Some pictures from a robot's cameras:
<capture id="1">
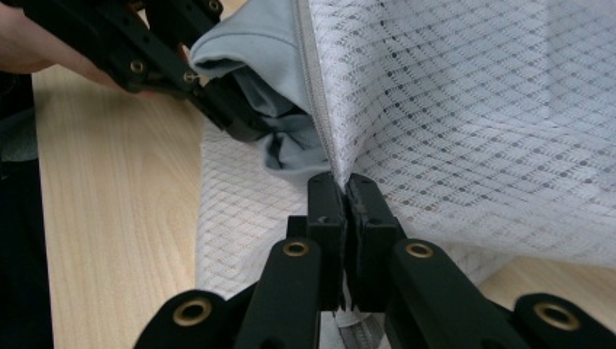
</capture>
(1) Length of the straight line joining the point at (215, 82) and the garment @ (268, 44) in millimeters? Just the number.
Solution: 44
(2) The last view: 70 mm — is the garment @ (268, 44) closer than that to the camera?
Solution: no
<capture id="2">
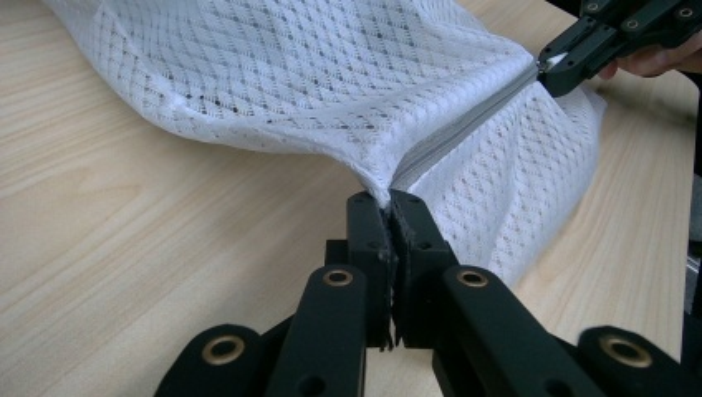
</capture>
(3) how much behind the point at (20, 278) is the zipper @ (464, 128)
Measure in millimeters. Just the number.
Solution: 40
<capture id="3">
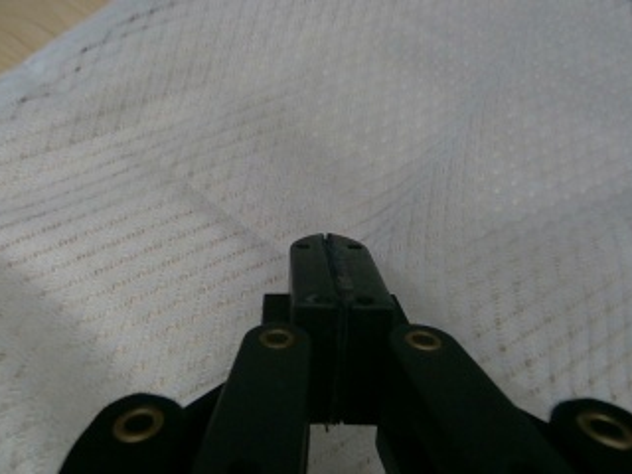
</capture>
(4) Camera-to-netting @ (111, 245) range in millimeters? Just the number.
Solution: 122
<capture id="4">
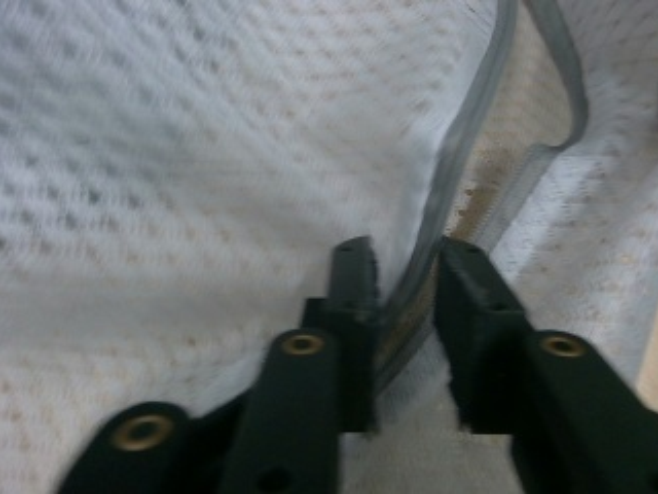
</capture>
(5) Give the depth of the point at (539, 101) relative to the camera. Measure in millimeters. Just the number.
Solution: 130
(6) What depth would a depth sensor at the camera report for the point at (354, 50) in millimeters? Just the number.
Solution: 139
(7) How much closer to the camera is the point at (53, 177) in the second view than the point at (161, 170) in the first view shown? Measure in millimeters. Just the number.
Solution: 47
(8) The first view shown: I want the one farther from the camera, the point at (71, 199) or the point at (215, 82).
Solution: point at (71, 199)
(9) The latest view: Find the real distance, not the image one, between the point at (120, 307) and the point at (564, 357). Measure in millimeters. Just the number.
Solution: 91
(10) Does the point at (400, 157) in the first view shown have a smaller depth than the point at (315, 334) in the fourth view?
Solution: no
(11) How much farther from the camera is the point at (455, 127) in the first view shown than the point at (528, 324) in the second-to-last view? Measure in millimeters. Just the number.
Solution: 34
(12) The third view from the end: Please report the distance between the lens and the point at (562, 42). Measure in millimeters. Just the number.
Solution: 207
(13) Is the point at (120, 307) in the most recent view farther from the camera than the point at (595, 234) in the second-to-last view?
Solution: no
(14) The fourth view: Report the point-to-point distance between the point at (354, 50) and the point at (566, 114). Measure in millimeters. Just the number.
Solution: 69
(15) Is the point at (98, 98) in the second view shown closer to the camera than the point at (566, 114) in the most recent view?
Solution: no
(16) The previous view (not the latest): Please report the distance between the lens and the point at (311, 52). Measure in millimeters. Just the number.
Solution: 167
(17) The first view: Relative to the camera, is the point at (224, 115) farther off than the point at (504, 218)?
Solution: yes
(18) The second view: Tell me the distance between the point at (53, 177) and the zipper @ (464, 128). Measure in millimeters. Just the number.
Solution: 178
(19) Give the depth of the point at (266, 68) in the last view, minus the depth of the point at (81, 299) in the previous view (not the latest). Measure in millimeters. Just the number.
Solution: 23
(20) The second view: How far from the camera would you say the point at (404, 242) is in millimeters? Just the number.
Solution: 81
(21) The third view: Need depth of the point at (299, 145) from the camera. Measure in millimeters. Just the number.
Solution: 146
